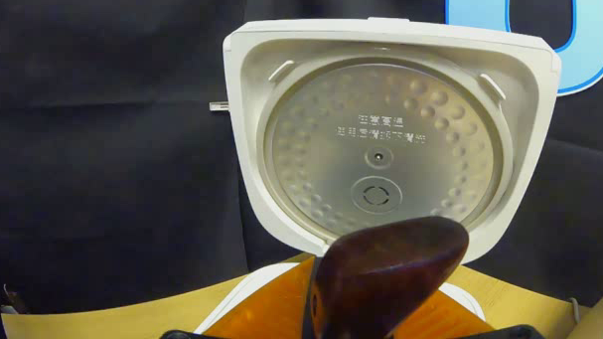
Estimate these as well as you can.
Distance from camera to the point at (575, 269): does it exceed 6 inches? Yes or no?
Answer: yes
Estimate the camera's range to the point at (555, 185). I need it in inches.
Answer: That's 14.4 inches.
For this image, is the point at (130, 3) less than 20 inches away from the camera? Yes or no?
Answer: no
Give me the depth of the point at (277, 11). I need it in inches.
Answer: Roughly 24.6 inches.
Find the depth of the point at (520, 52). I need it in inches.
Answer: 5.4 inches or so.
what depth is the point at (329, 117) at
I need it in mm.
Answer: That's 230 millimeters.
